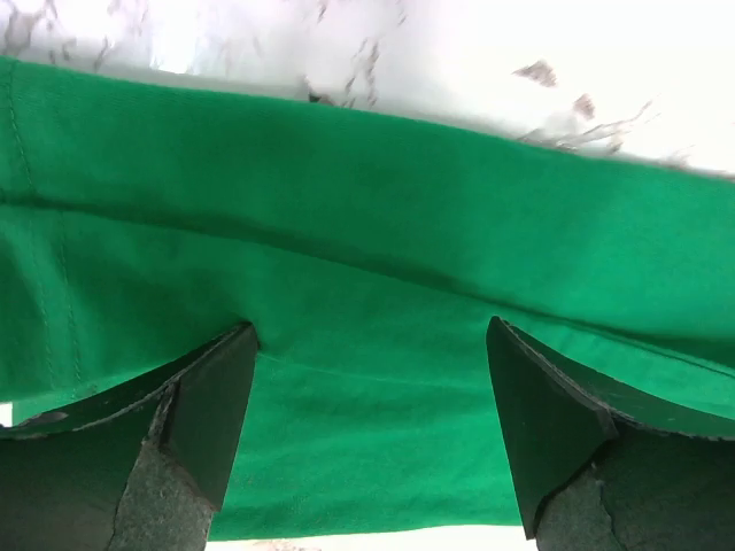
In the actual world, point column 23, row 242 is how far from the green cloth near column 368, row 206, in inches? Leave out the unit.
3.7

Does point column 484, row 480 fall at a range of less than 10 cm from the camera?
nope

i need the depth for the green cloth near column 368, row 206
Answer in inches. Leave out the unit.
5.4

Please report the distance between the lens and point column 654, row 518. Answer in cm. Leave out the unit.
6.3

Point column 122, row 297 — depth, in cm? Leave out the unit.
13.0

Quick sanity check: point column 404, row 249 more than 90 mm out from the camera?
yep

